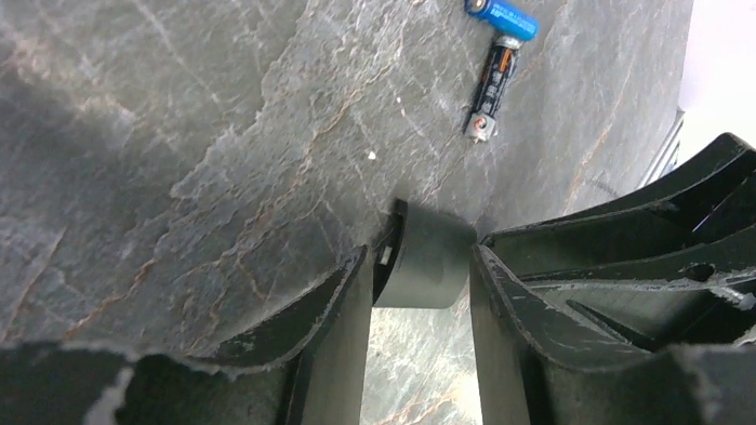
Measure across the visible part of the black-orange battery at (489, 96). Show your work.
Physical size ≈ 4.2 cm
Opposite edges: (477, 139), (508, 35)
Apparent size = √((508 - 477)² + (139 - 35)²) = 109 px
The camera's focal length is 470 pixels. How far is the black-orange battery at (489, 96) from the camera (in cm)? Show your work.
Distance from the camera = focal length · physical size / apparent size = 470 · 4.2 / 109 = 18.1 cm
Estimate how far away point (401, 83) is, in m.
0.150
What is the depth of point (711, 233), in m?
0.192
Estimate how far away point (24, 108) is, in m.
0.077
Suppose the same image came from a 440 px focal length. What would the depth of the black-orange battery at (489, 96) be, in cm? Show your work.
Distance from the camera = focal length · physical size / apparent size = 440 · 4.2 / 109 = 17.0 cm
